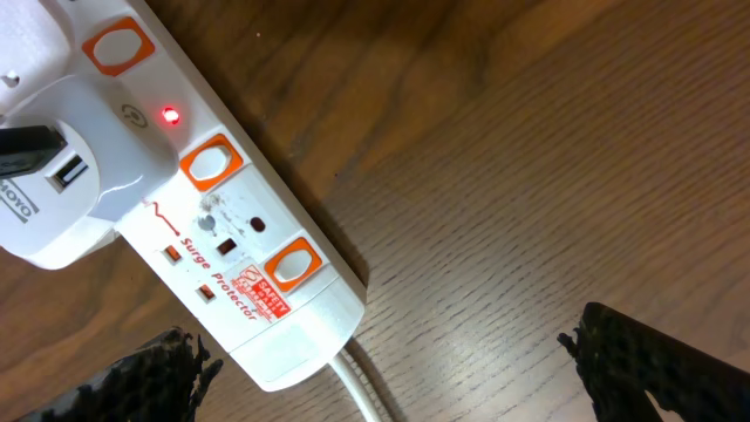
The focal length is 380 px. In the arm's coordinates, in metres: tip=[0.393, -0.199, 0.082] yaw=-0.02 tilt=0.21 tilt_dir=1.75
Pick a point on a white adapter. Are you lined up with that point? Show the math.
White adapter: pixel (48, 186)
Spot straight below the gripper: (379, 239)
Error right in the picture ≈ -0.107 m
Error up in the picture ≈ 0.034 m
Picture right, in the arm's axes = (cos(yaw), sin(yaw)) = (cos(-0.02), sin(-0.02)) = (1.000, -0.020)
Picture up, in the arm's axes = (-sin(yaw), cos(yaw)) = (0.020, 1.000)
Move = error right · picture right + error up · picture up = -0.107 · (1.000, -0.020) + 0.034 · (0.020, 1.000) = (-0.106, 0.036) m
New position = tip + move = (0.393, -0.199) + (-0.106, 0.036) = (0.287, -0.163) m
Distance to move = √((-0.106)² + 0.036²) = 0.112 m
Lined up (within 0.02 m)? 0.112 ≥ 0.02, so no
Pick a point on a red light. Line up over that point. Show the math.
Red light: pixel (172, 115)
Spot straight below the gripper: (379, 239)
Error right in the picture ≈ -0.082 m
Error up in the picture ≈ 0.057 m
Picture right, in the arm's axes = (cos(yaw), sin(yaw)) = (cos(-0.02), sin(-0.02)) = (1.000, -0.020)
Picture up, in the arm's axes = (-sin(yaw), cos(yaw)) = (0.020, 1.000)
Move = error right · picture right + error up · picture up = -0.082 · (1.000, -0.020) + 0.057 · (0.020, 1.000) = (-0.081, 0.059) m
New position = tip + move = (0.393, -0.199) + (-0.081, 0.059) = (0.312, -0.140) m
Distance to move = √((-0.081)² + 0.059²) = 0.100 m
Lined up to begin with (within 0.02 m)? 0.100 ≥ 0.02, so no
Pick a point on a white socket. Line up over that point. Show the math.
White socket: pixel (234, 235)
Spot straight below the gripper: (379, 239)
Error right in the picture ≈ -0.060 m
Error up in the picture ≈ 0.009 m
Picture right, in the arm's axes = (cos(yaw), sin(yaw)) = (cos(-0.02), sin(-0.02)) = (1.000, -0.020)
Picture up, in the arm's axes = (-sin(yaw), cos(yaw)) = (0.020, 1.000)
Move = error right · picture right + error up · picture up = -0.060 · (1.000, -0.020) + 0.009 · (0.020, 1.000) = (-0.060, 0.010) m
New position = tip + move = (0.393, -0.199) + (-0.060, 0.010) = (0.333, -0.189) m
Distance to move = √((-0.060)² + 0.010²) = 0.061 m
Lined up to begin with (within 0.02 m)? 0.061 ≥ 0.02, so no
